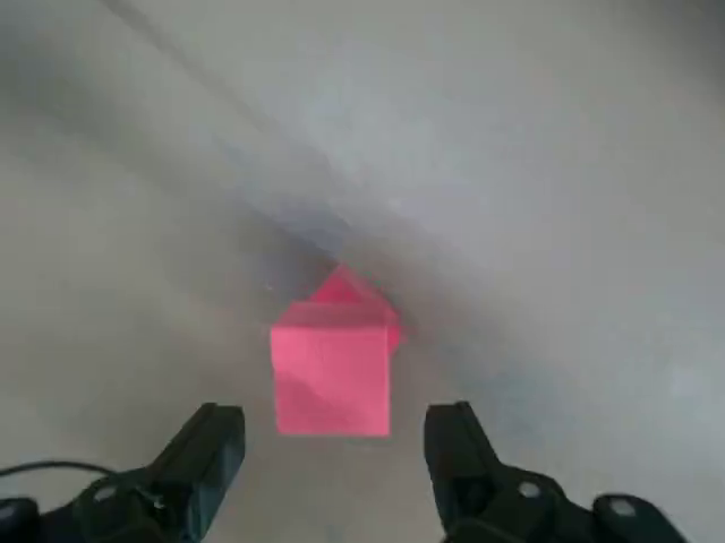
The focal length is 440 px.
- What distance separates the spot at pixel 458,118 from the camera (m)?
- 0.321 m.
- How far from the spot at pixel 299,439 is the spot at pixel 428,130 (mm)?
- 268 mm.
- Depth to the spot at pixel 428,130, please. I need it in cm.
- 32.3 cm.
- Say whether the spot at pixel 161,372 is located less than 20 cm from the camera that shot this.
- Nope.
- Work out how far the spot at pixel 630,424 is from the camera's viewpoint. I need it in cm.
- 35.7 cm.
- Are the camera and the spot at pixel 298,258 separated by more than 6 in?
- Yep.
